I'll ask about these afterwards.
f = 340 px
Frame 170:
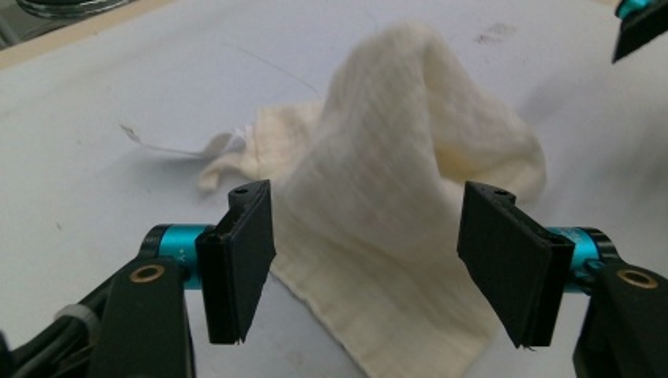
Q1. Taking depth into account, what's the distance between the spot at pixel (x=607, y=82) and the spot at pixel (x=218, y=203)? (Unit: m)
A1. 0.351 metres.

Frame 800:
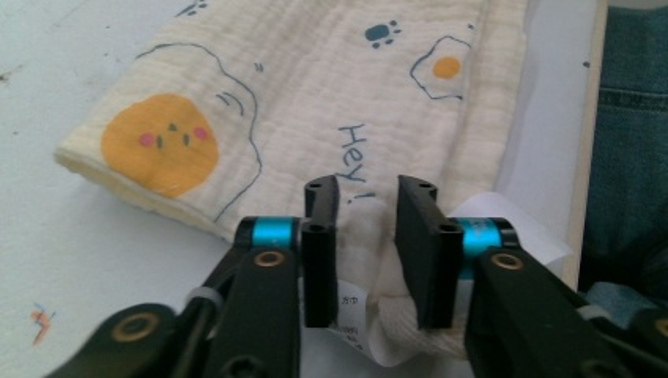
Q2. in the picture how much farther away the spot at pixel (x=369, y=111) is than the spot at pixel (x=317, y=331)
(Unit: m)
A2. 0.043 metres.

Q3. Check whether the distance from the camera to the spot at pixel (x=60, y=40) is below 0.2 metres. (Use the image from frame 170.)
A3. No.

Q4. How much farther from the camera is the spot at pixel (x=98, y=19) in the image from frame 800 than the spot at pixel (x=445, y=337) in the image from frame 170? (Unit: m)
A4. 0.030 metres.

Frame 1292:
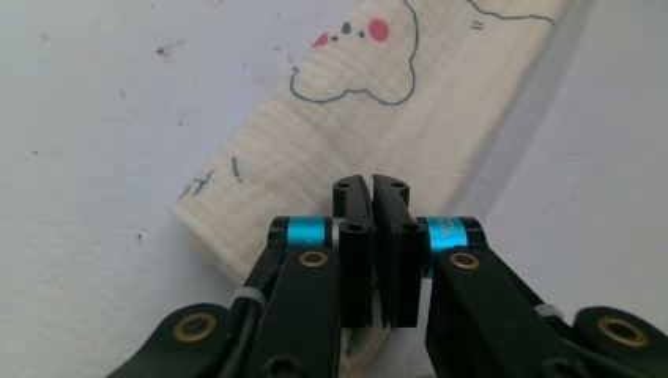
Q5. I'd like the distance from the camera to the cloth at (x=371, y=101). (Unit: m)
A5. 0.127 metres.

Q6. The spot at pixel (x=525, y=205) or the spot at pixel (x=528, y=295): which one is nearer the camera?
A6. The spot at pixel (x=528, y=295).

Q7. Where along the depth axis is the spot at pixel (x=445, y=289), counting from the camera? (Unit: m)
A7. 0.065 metres.

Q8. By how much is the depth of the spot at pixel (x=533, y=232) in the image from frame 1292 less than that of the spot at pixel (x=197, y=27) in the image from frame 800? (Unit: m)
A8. 0.030 metres.

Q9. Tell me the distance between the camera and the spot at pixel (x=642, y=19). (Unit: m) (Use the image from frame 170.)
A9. 0.195 metres.

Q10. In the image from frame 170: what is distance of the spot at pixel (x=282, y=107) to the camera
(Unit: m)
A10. 0.264 metres.

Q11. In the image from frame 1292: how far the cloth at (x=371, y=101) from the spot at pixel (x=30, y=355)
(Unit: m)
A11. 0.131 metres.

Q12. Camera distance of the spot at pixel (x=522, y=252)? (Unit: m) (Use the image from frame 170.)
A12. 0.072 metres.

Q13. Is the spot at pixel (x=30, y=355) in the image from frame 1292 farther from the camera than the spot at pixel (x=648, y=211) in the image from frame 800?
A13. No.

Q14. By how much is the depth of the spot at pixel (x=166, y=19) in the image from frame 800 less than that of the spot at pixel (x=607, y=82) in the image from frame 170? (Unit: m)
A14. 0.123 metres.

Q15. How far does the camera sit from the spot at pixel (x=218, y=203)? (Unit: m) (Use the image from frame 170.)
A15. 0.208 metres.

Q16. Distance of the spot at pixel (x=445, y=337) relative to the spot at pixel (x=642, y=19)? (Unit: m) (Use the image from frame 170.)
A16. 0.211 metres.

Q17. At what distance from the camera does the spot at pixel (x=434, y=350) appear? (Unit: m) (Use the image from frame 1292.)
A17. 0.073 metres.

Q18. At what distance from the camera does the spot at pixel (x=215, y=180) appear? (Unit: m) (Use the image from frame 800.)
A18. 0.123 metres.

